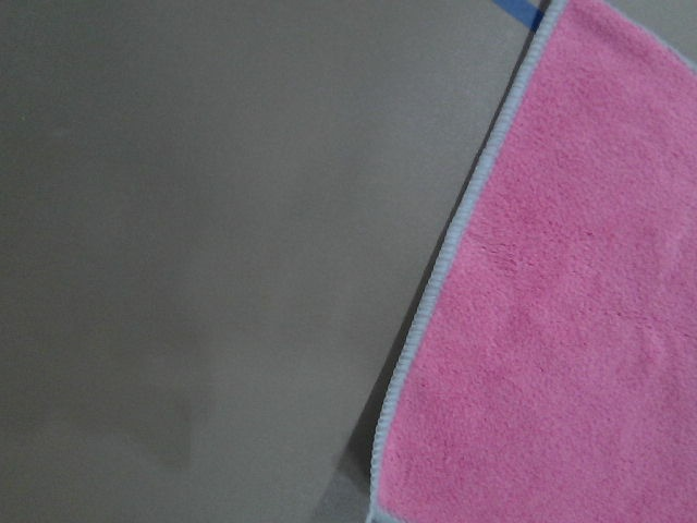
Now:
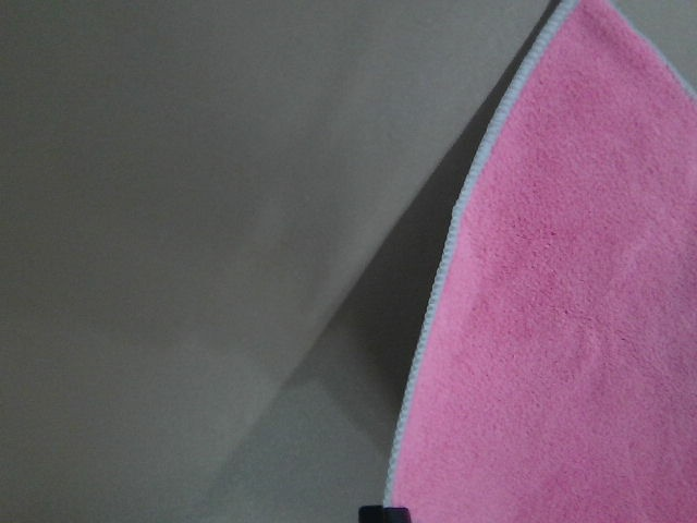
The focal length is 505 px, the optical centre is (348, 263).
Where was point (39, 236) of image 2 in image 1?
out of view
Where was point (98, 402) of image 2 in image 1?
out of view
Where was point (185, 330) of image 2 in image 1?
out of view
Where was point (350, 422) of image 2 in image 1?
out of view
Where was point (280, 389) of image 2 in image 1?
out of view
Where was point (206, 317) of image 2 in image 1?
out of view
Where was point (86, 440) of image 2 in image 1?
out of view
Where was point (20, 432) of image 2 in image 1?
out of view
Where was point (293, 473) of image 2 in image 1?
out of view
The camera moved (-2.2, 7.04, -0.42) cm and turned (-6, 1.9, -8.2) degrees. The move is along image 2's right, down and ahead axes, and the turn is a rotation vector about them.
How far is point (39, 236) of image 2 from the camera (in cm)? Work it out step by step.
Match in image 1: out of view, so can't triangulate
Depth by eye ~ 17.5 cm
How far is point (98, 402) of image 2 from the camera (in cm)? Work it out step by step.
Match in image 1: out of view, so can't triangulate
Depth by eye ~ 18.8 cm
